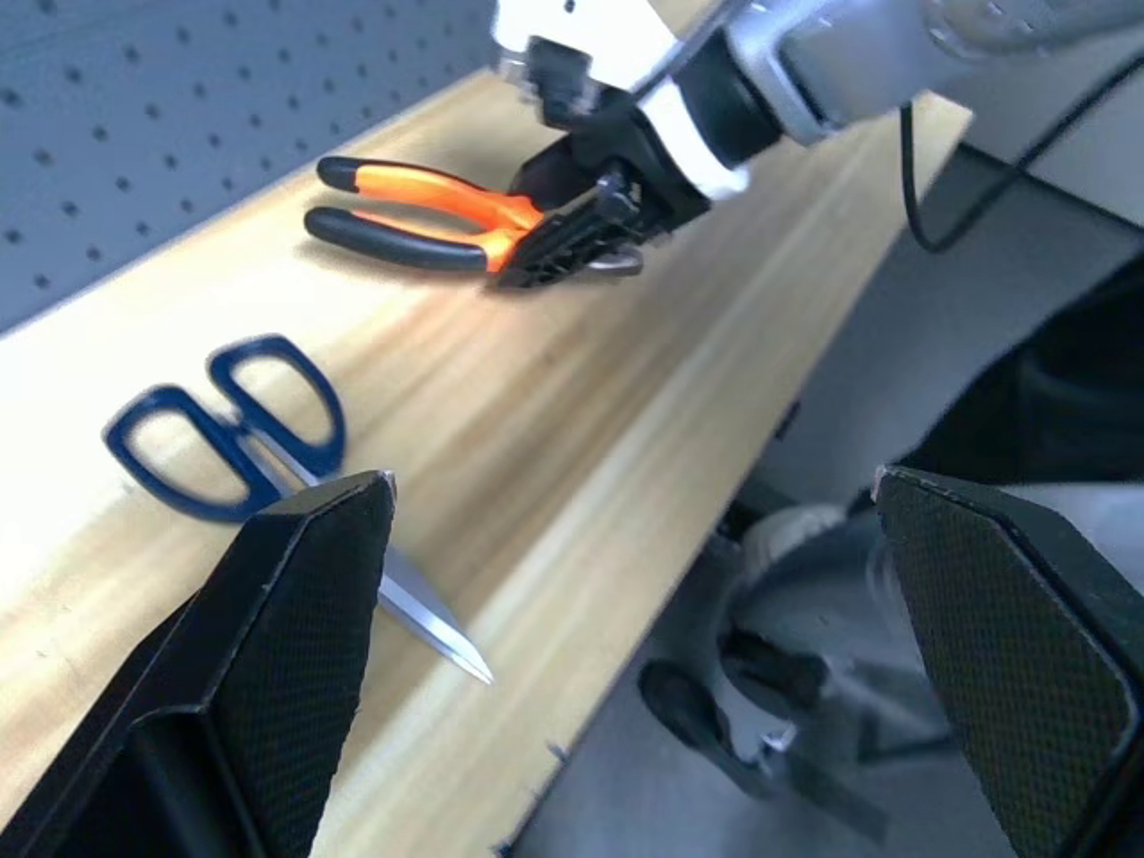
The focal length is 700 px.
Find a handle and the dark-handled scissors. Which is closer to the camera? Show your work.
Handle: at (161, 401), depth ≈ 28.5 cm
Dark-handled scissors: at (406, 594), depth ≈ 25.3 cm
Comparison: 25.3 < 28.5
Closer: dark-handled scissors
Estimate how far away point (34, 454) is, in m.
0.267
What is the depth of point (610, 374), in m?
0.333
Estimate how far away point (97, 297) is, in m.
0.314
